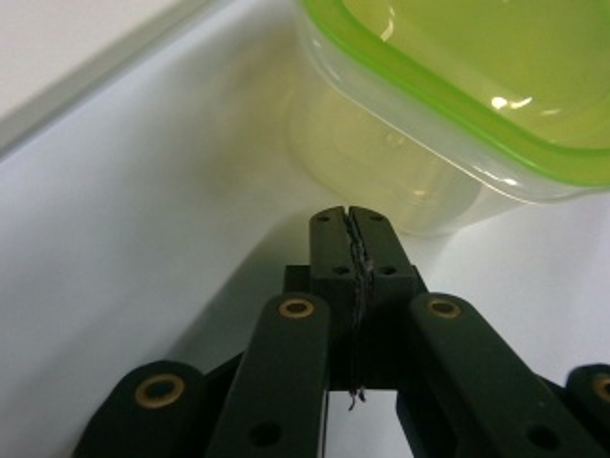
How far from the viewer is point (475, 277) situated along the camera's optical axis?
13.0 centimetres

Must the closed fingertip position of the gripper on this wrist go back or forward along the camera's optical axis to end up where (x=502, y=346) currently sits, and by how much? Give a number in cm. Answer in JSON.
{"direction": "back", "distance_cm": 5.1}

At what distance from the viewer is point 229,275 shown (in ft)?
0.37

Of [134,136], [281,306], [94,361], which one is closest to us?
[281,306]

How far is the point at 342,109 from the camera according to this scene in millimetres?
123

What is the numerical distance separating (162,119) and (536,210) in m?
0.13

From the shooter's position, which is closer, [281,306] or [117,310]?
[281,306]

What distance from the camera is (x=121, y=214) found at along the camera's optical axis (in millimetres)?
112

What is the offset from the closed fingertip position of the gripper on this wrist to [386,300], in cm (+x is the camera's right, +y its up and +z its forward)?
(0.5, -0.6, -3.6)

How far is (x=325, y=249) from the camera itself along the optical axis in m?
0.09

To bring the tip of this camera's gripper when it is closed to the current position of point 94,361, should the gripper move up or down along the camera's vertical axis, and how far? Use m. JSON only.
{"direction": "down", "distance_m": 0.023}

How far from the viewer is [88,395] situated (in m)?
0.09

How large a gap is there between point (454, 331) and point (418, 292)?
0.01 m

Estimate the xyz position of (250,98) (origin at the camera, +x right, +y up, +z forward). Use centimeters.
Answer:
(-1.8, 4.4, 13.9)

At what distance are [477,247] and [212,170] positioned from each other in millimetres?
88

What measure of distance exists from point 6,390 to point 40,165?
0.06m

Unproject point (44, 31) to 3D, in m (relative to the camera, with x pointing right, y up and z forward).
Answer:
(-0.073, 0.055, 0.115)

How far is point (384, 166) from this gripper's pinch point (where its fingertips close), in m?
0.03

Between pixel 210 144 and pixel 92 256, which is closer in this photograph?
pixel 92 256

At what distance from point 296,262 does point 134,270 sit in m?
0.04

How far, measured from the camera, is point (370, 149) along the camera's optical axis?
4.83 inches

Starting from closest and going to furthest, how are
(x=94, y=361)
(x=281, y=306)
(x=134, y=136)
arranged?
(x=281, y=306) < (x=94, y=361) < (x=134, y=136)

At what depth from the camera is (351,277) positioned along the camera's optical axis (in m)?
0.08

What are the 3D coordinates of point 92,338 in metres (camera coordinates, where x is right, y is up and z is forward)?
(-0.050, -0.026, 0.098)

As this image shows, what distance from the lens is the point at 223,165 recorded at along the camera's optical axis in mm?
126

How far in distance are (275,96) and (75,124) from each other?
2.46 inches

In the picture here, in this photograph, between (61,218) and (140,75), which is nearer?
(61,218)
